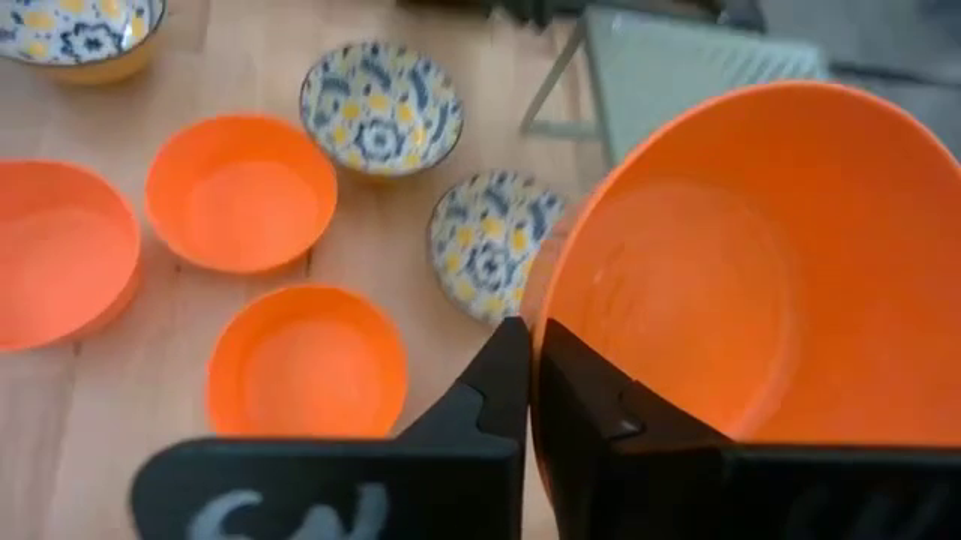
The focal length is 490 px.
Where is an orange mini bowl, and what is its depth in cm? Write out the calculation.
Position in the image: (242, 182)
Edges: (241, 116), (241, 272)
Span in pixels = 272 - 116 = 156 px
True span ~ 11.2 cm
Distance = focal length * true span / span in pixels = 490 * 11.2 / 156 = 35.2 cm
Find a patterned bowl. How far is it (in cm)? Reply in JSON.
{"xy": [382, 111], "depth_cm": 41.5}
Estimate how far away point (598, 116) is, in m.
0.322
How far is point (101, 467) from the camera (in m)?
0.292
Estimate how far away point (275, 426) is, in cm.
32.1
